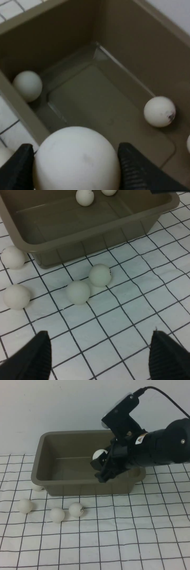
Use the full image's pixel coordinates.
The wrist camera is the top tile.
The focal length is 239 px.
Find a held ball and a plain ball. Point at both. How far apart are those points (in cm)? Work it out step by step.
Held ball: pixel (75, 158), depth ≈ 9.7 cm
Plain ball: pixel (28, 85), depth ≈ 30.6 cm
Gap in the image plane ≈ 6.8 cm
Depth gap = 30.6 - 9.7 = 20.9 cm
Distance = sqrt(gap in the image plane^2 + depth gap^2) = sqrt(6.8^2 + 20.9^2) = 22.0 cm
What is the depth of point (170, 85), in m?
0.340
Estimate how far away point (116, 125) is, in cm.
33.6
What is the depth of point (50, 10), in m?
0.284
